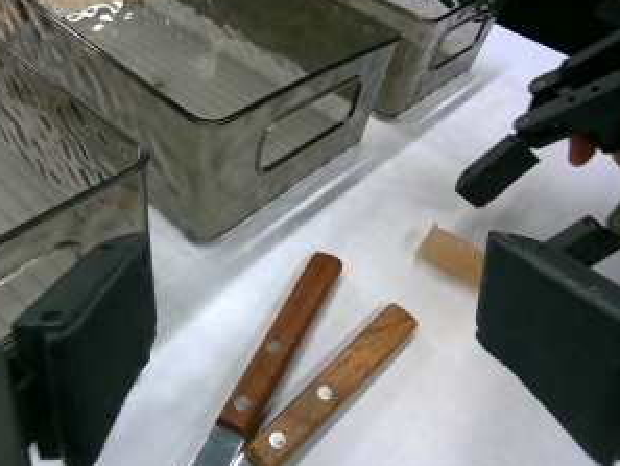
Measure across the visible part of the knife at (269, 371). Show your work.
Physical size ≈ 1.4 cm
Endpoints: (250, 360), (281, 378)
Apparent size = √((281 − 250)² + (378 − 360)²) = 36 px
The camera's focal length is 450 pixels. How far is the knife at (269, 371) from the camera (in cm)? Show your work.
Distance from the camera = focal length × physical size / apparent size = 450 × 1.4 / 36 = 17.5 cm
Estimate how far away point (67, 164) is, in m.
0.210
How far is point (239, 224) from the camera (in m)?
0.243
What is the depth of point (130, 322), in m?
0.084
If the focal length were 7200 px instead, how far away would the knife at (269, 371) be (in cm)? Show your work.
Distance from the camera = focal length × physical size / apparent size = 7200 × 1.4 / 36 = 280.0 cm
